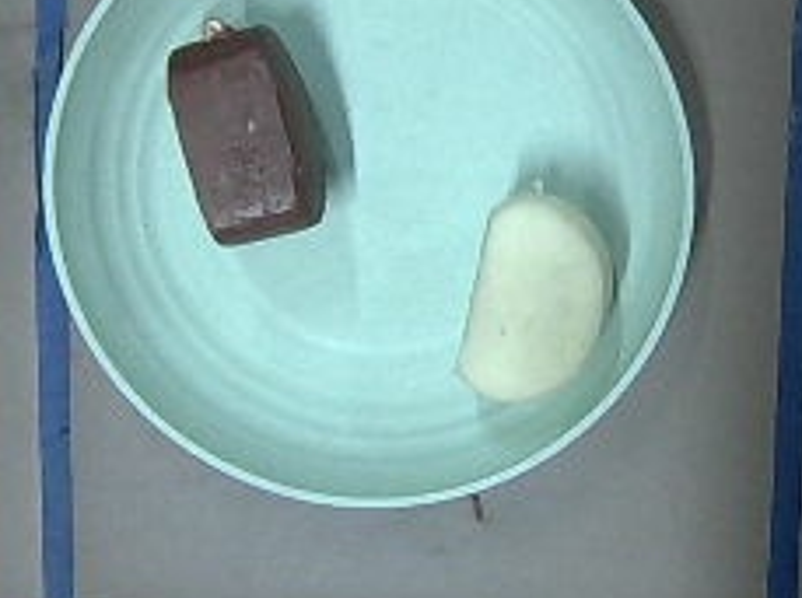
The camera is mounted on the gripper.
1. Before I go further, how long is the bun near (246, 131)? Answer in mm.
64 millimetres
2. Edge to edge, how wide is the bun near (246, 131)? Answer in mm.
38 millimetres
